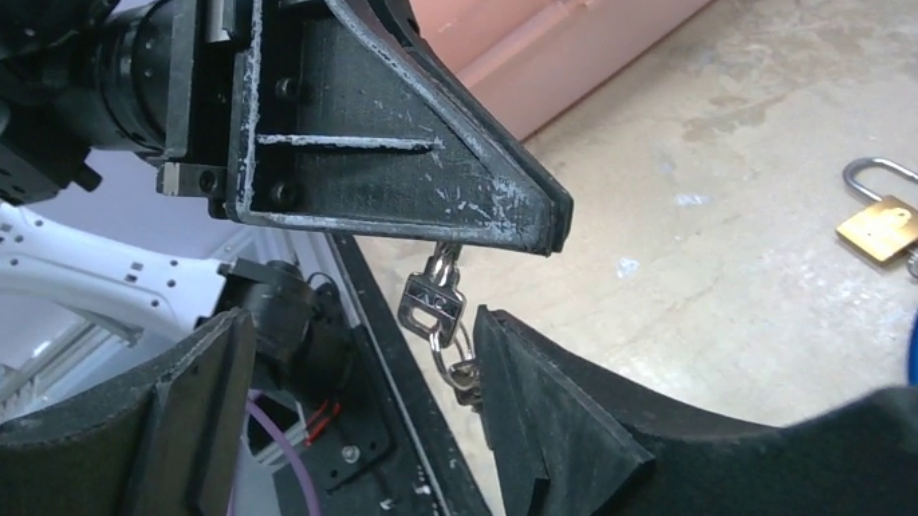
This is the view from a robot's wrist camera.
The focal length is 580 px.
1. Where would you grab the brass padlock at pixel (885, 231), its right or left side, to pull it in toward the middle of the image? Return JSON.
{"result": "left"}
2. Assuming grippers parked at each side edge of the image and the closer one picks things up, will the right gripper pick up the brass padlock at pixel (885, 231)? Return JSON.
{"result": "yes"}
